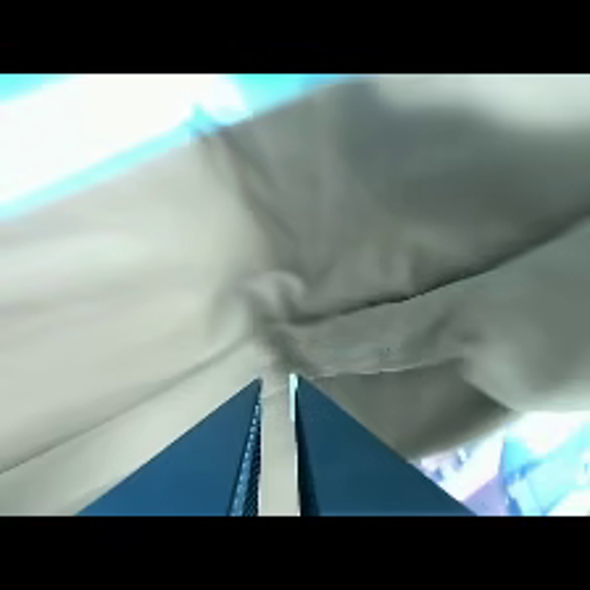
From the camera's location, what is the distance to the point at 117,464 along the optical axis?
28.9 centimetres
